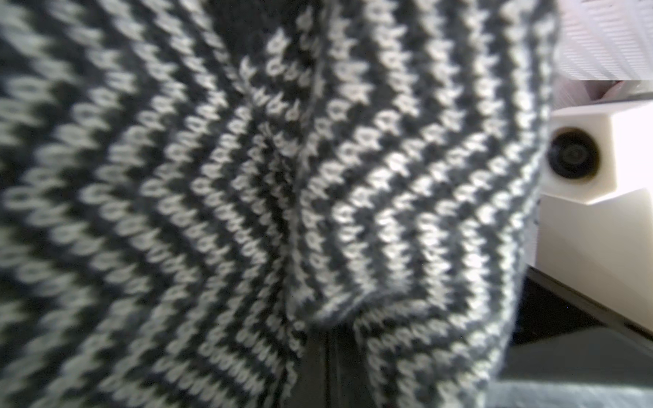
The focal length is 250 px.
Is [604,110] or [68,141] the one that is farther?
[604,110]

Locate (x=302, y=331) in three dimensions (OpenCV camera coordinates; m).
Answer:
(-0.009, 0.044, 0.092)

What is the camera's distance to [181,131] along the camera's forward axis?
62 mm

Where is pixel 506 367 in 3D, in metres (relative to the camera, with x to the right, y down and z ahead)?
(0.055, 0.047, 0.078)

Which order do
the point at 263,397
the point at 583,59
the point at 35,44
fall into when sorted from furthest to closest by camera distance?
the point at 583,59
the point at 263,397
the point at 35,44

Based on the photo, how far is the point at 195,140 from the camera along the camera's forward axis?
64 mm

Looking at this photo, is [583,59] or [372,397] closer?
[372,397]

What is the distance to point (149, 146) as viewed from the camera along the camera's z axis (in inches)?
2.34

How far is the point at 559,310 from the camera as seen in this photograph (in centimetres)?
8.6

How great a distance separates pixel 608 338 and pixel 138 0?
14.9 centimetres

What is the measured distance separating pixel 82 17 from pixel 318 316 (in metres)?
0.09

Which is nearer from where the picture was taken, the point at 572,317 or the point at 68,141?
the point at 68,141

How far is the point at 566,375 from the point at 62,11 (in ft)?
0.51

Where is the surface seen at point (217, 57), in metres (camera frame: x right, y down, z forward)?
(-0.029, -0.036, 0.063)

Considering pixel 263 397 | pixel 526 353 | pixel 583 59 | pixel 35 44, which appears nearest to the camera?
pixel 35 44

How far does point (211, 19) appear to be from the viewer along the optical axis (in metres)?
0.06

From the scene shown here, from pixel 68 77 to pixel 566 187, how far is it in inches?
6.28

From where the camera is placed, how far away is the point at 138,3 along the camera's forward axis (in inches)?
2.11

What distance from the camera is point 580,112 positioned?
8.9 centimetres

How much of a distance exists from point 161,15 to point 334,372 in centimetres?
9.4

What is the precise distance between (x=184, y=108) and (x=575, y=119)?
0.428 feet

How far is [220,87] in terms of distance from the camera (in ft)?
0.21

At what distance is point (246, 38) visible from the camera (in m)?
0.06
